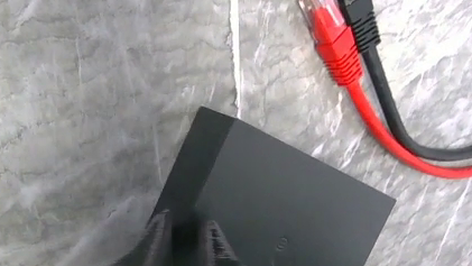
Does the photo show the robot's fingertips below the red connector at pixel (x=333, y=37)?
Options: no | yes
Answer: yes
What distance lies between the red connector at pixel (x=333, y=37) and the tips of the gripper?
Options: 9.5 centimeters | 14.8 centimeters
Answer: 9.5 centimeters
